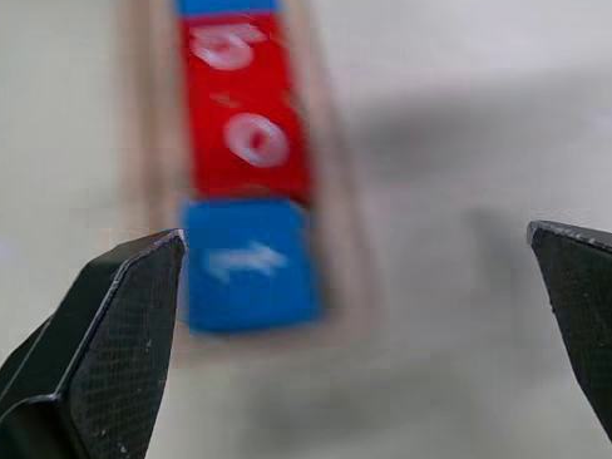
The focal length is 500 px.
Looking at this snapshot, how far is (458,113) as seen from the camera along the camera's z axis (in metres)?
0.16

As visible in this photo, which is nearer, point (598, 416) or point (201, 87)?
point (598, 416)

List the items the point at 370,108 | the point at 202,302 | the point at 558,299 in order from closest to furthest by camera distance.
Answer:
1. the point at 558,299
2. the point at 202,302
3. the point at 370,108

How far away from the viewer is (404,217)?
147 mm

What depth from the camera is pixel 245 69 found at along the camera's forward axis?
0.476ft

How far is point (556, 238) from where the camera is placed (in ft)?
0.31

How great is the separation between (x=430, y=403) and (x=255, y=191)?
2.77 inches

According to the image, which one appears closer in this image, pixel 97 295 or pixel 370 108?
pixel 97 295

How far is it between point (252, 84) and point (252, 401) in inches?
3.44

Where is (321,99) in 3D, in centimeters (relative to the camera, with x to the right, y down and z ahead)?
(0.5, -4.2, 15.7)

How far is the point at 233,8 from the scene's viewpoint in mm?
151

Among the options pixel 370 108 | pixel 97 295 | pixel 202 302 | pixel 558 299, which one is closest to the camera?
pixel 97 295

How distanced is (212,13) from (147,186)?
5.8 cm

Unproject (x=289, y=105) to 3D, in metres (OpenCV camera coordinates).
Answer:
(-0.005, -0.037, 0.145)

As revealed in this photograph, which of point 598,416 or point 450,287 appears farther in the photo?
point 450,287

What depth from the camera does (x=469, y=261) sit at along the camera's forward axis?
14.3 cm

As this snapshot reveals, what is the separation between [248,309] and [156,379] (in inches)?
1.52

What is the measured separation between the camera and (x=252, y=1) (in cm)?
15.3

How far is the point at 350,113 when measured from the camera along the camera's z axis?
0.16 meters

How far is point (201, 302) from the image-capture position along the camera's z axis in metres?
0.12

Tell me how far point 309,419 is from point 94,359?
0.229 feet

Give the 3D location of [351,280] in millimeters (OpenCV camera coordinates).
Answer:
(12, 14, 136)
